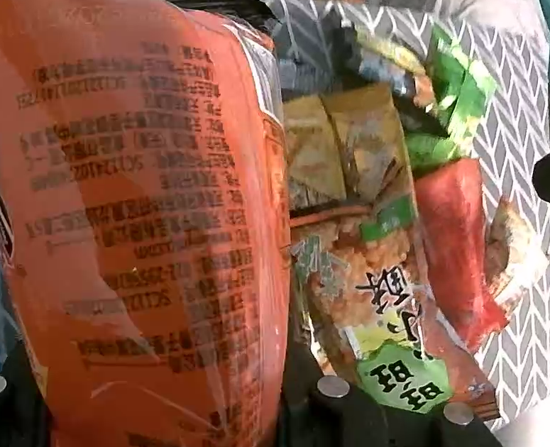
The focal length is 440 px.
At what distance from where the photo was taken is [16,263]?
2.35 inches

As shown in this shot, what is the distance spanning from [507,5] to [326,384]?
1.082 metres

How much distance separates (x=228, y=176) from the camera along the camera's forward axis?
71 mm

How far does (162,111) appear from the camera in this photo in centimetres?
6.2

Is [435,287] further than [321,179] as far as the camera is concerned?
Yes

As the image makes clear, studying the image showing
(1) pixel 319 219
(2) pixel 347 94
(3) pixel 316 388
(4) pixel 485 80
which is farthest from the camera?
(4) pixel 485 80

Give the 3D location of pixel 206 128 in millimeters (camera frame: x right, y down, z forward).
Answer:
(-11, -15, 68)

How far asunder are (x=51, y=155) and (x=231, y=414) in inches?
2.05

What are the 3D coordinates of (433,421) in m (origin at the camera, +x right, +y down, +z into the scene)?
(0.035, 0.040, 0.080)

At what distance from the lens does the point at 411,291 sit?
213mm

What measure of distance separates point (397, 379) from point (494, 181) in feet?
0.767

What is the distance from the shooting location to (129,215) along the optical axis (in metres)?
0.061

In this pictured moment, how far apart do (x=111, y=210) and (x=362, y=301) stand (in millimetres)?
183

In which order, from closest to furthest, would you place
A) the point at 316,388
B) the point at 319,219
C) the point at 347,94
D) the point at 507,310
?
the point at 316,388, the point at 319,219, the point at 347,94, the point at 507,310

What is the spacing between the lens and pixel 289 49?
313 mm

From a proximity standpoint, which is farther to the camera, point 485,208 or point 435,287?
point 485,208

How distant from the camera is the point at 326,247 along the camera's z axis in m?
0.227

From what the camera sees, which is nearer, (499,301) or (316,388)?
(316,388)

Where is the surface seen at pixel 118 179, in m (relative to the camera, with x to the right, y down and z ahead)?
(-0.022, -0.006, 0.060)

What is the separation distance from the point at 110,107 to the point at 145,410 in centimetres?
4.9

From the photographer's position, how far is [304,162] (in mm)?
252

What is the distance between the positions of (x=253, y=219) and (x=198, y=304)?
0.060ft

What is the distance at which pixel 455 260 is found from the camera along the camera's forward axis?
288 millimetres
